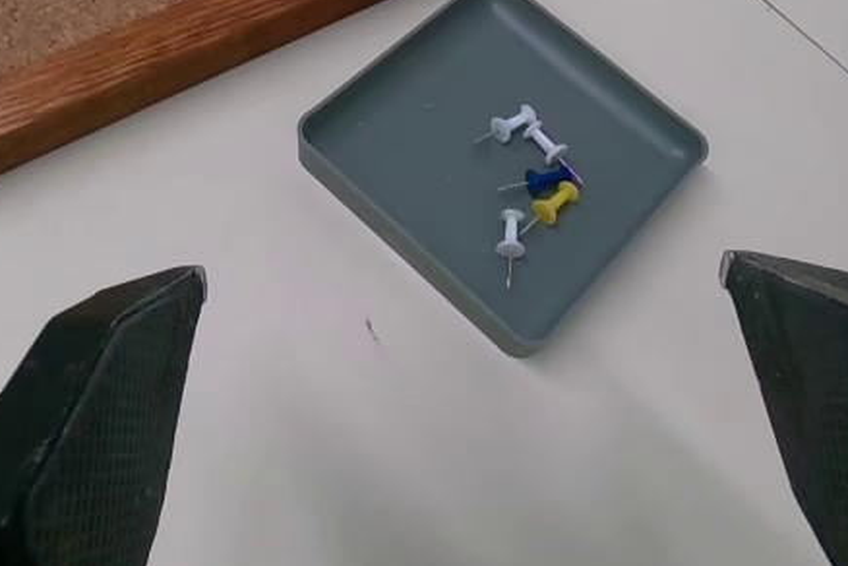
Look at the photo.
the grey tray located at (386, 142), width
9.1 centimeters
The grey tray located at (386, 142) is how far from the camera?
22.6 centimeters
